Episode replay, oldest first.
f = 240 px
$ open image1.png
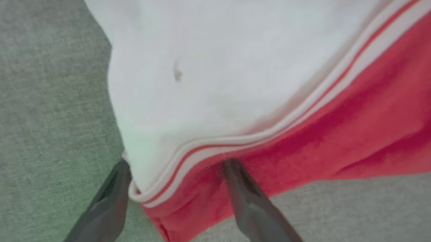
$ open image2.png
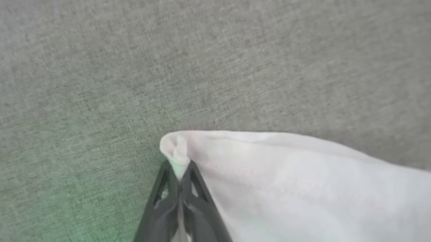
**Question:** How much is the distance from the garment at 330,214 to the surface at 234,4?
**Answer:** 11.0 cm

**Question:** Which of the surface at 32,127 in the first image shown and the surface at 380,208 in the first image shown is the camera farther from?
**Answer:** the surface at 380,208 in the first image shown

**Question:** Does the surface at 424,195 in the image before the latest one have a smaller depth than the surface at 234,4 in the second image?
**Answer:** no

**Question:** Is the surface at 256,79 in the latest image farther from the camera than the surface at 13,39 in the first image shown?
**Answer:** yes

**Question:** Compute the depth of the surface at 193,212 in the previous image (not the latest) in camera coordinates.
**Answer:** 10.8 cm

